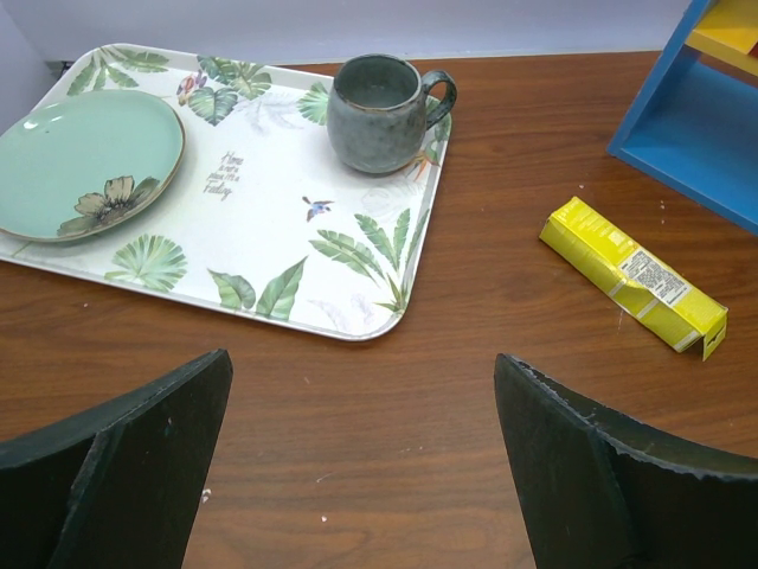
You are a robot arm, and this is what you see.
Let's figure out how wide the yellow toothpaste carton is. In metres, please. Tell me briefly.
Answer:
In reality, the yellow toothpaste carton is 0.051 m wide.
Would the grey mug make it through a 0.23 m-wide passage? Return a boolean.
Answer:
True
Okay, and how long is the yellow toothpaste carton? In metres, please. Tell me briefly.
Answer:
Judging from the image, the yellow toothpaste carton is about 0.174 m long.
